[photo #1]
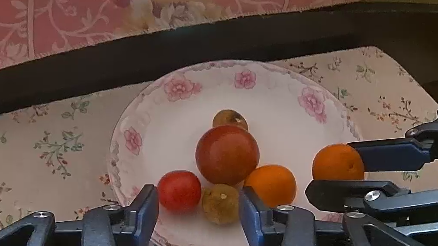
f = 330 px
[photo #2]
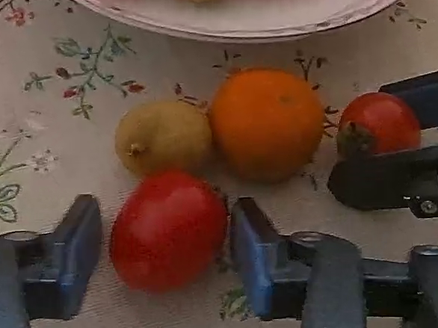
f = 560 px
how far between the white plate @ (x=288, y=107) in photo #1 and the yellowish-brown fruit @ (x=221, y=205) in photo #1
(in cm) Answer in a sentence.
It's about 11.4 cm.

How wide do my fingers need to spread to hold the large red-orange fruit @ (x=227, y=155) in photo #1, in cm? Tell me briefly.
About 4.1 cm across.

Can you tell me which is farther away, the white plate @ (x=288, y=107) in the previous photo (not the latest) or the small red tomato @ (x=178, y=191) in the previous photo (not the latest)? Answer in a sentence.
The farther one is the white plate.

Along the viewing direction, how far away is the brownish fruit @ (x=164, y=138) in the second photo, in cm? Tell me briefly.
Maybe 16.3 cm.

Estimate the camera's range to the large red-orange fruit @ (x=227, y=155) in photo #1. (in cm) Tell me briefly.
About 20.3 cm from the camera.

